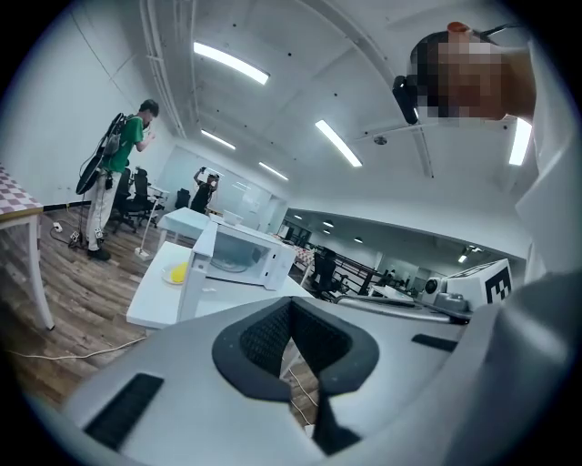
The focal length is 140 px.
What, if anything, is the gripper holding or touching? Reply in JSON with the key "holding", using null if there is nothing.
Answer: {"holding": null}
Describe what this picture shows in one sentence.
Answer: A fisheye view over a gripper shows a bright, white-walled room with a microwave on a white table, a few people, office chairs and a wood-look floor.
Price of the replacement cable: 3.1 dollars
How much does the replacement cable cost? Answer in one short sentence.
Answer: The replacement cable costs 3.1 dollars.
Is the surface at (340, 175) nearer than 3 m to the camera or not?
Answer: No
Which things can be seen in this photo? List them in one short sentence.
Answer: In view are a microwave, white tables, a checkered tabletop, a yellow item, black office chairs, ceiling lights, people and a gripper.
